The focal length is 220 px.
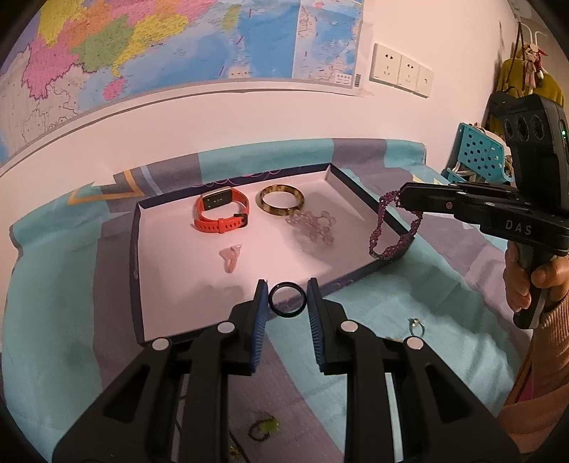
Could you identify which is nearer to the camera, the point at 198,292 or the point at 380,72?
the point at 198,292

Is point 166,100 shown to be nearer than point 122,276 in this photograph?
No

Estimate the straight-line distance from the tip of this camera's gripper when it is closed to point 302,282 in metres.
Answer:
0.09

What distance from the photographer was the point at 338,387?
0.14 m

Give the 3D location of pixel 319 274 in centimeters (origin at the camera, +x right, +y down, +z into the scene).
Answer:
(3.5, 4.6, 22.2)

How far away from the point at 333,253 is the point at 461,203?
153mm

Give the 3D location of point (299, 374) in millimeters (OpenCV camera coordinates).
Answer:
(11, 116, 148)

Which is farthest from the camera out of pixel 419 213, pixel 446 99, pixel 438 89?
pixel 446 99

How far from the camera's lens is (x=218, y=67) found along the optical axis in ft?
0.79

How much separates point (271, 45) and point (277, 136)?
6.49 inches

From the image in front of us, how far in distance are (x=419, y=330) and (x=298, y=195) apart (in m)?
0.23

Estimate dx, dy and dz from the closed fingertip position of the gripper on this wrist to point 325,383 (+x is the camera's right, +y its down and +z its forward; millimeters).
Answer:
(32, 89, 12)

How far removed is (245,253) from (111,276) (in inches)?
6.38

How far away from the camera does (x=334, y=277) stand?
221 mm

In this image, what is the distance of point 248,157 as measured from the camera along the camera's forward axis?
1.127 ft

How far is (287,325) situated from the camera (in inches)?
7.11

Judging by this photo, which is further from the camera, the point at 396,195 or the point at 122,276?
the point at 122,276

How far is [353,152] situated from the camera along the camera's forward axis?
0.44m

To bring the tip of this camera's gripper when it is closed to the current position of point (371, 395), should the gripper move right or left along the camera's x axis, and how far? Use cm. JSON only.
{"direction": "right", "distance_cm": 2.5}

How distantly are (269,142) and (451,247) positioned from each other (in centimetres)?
35.1

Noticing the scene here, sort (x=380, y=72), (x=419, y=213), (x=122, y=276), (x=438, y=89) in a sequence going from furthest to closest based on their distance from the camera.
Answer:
(x=438, y=89), (x=380, y=72), (x=122, y=276), (x=419, y=213)

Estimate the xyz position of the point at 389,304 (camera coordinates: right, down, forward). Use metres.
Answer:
(0.107, 0.078, 0.200)

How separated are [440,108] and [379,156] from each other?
349 mm

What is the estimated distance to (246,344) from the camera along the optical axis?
73 mm

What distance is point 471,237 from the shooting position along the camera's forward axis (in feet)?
0.96

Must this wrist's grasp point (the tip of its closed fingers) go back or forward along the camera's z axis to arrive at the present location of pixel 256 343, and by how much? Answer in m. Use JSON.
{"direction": "back", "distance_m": 0.054}

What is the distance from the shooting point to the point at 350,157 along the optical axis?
441 mm
